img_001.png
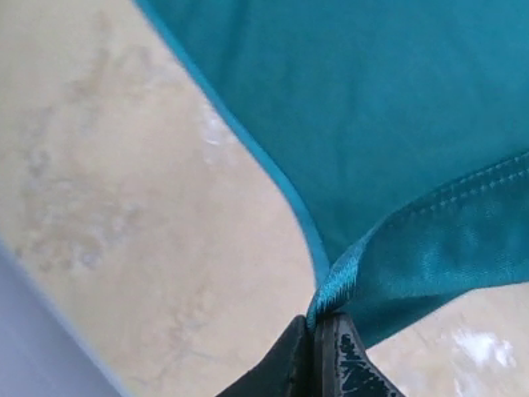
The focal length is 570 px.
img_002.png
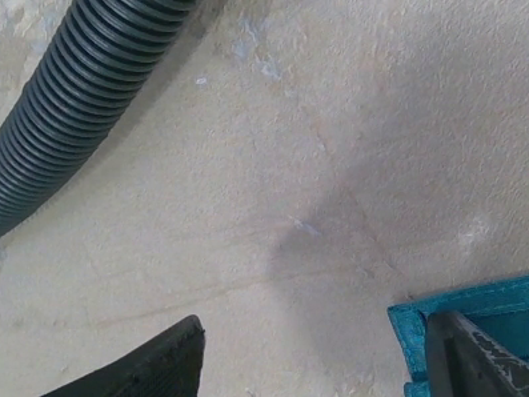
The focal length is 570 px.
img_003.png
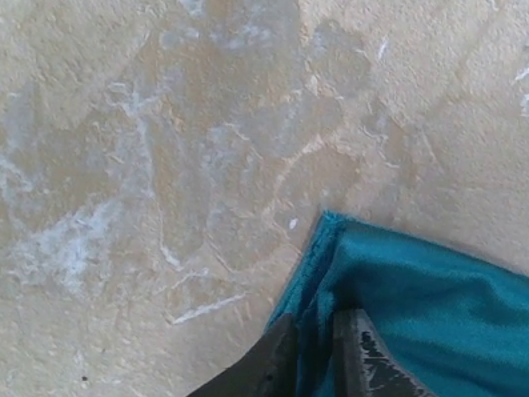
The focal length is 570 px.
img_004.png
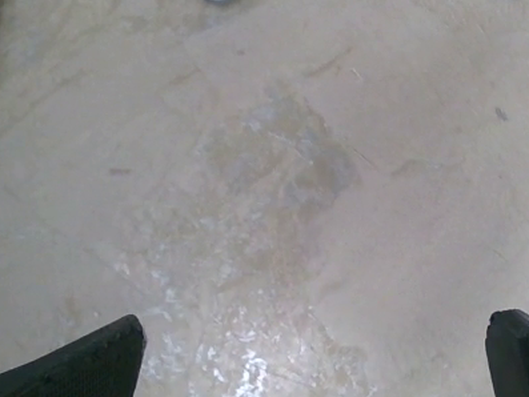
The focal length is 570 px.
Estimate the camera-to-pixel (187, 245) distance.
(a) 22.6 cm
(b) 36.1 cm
b
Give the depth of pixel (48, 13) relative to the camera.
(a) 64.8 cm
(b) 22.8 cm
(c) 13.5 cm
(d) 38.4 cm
d
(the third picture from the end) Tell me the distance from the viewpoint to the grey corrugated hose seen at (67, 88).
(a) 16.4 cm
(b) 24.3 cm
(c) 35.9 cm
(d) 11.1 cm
a
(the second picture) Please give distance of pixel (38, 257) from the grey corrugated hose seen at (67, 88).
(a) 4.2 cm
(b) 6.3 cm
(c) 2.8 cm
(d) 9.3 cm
d
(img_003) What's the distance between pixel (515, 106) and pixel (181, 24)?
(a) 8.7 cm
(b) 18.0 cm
a
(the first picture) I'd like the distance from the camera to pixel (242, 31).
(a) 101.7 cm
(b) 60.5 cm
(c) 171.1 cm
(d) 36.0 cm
d
